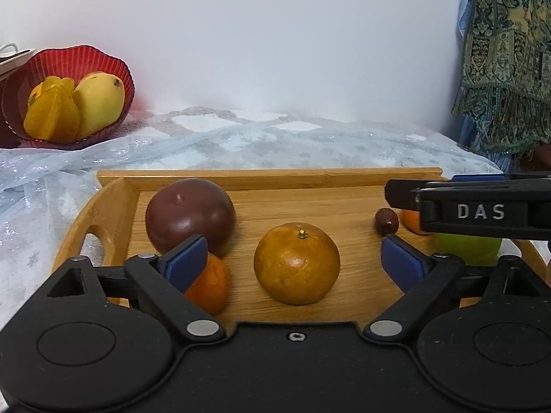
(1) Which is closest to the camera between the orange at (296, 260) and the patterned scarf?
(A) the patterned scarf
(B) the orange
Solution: B
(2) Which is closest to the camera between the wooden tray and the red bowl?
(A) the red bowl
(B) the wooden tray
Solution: B
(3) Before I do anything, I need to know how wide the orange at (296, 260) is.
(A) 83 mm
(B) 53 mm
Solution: B
